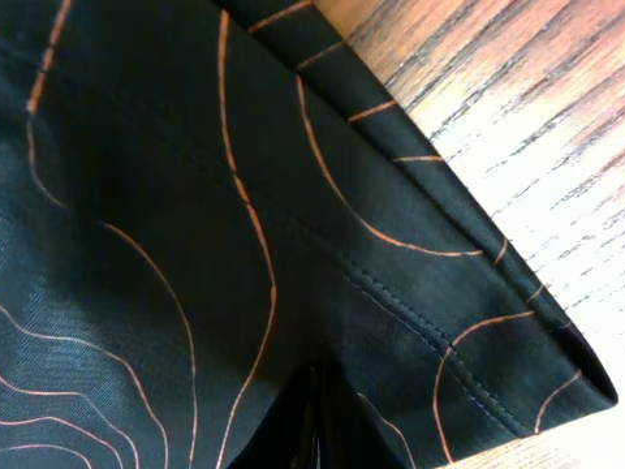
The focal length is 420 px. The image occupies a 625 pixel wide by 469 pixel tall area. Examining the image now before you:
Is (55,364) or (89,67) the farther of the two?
(55,364)

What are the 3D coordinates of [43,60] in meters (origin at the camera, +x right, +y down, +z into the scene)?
(-0.050, -0.033, 0.079)

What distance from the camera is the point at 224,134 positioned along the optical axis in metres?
0.08

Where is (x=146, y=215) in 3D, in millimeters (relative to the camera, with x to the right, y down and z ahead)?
(-35, -4, 89)

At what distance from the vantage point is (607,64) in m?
0.06

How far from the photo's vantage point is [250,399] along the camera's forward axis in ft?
0.34

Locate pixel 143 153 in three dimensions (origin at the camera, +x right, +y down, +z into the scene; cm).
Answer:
(-3.4, -1.6, 8.4)

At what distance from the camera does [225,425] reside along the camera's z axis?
0.11m

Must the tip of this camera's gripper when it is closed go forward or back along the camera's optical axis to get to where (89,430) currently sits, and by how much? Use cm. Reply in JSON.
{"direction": "forward", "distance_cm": 2.1}

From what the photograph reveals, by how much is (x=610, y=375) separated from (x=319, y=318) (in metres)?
0.07

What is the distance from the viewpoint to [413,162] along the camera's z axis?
78mm

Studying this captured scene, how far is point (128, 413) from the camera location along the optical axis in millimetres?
111

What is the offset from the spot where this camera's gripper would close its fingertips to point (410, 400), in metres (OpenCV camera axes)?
(0.022, 0.004, 0.002)

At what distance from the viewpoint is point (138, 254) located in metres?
0.09

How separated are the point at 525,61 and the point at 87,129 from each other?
0.259ft

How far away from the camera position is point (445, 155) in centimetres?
7.1

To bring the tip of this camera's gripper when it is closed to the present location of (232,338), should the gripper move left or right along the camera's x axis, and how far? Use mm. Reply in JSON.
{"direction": "left", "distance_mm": 19}

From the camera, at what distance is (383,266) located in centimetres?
8.7

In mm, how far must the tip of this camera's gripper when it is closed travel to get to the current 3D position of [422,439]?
31

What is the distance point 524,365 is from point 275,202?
0.07 meters

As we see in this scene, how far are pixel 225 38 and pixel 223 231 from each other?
37 mm

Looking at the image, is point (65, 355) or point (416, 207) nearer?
point (416, 207)

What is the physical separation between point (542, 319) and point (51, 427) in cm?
13.0

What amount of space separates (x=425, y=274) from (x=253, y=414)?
0.183 feet
